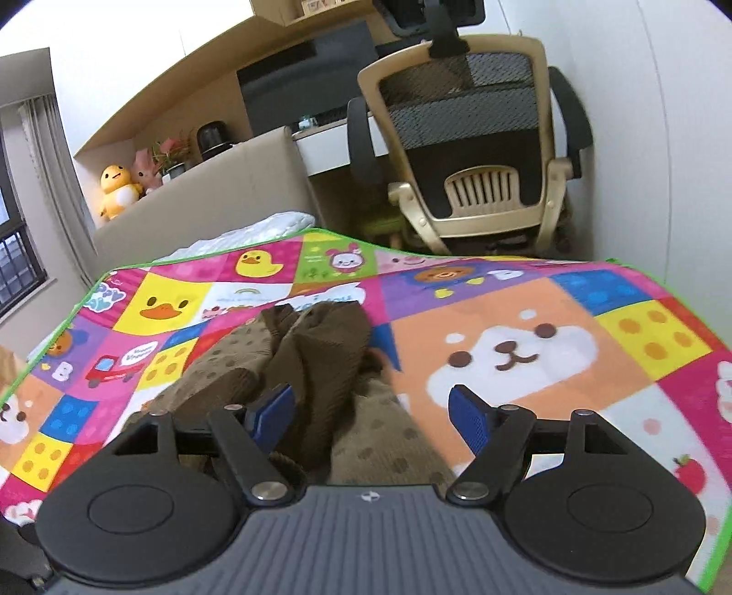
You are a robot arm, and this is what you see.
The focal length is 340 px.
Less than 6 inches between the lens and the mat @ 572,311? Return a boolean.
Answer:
false
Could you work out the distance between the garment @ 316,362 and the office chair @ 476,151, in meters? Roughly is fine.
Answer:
I'd say 0.76 meters.
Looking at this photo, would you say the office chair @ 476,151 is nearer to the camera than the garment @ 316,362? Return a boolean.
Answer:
false
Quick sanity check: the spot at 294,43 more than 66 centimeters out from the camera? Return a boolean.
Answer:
true
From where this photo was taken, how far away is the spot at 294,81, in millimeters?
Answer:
It's about 1341 millimeters away.
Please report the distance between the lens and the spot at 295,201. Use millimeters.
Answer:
I'd say 1244 millimeters.
